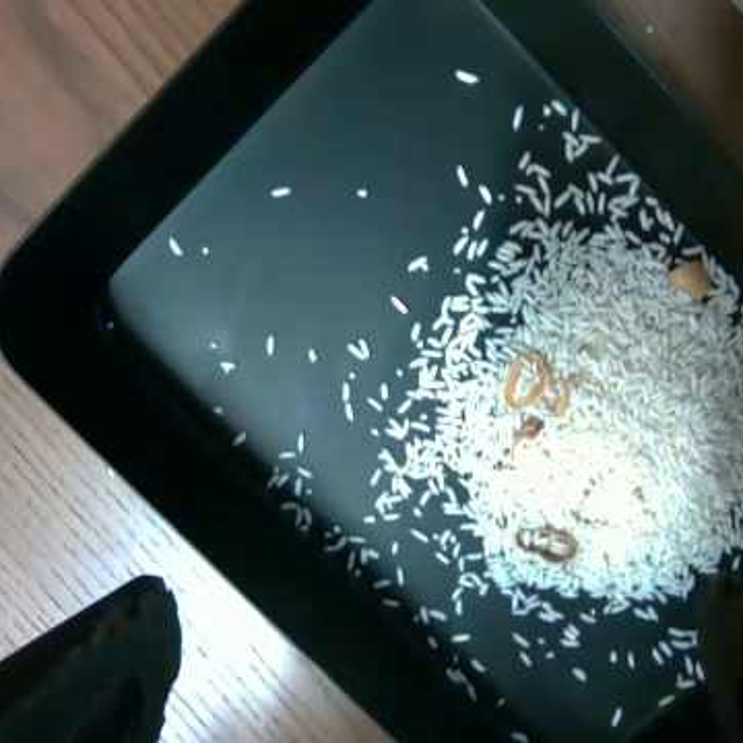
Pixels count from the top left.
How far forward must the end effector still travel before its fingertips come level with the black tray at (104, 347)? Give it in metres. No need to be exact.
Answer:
0.14
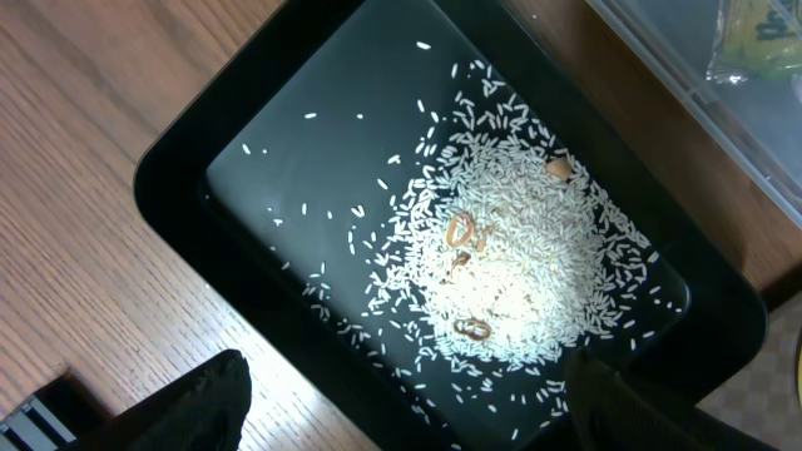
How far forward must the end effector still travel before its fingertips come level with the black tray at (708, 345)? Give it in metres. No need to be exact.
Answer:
0.09
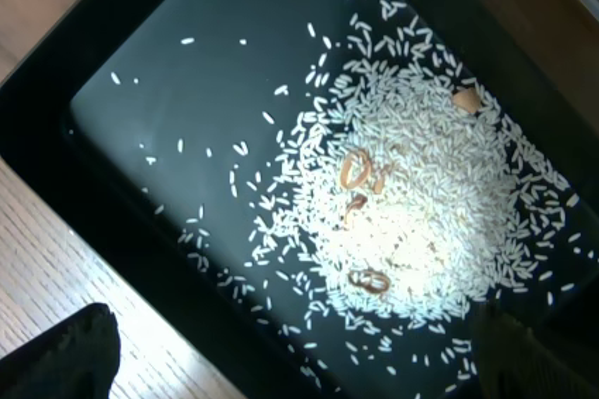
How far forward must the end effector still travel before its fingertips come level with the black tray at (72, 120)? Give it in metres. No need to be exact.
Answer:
0.14
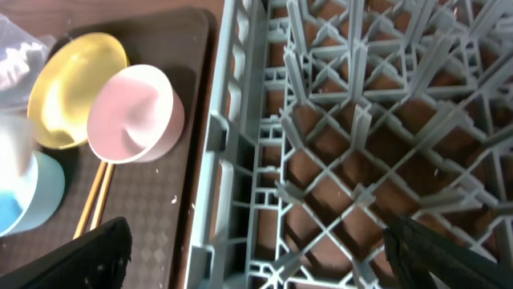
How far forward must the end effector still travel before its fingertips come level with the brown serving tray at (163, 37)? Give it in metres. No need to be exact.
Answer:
0.34
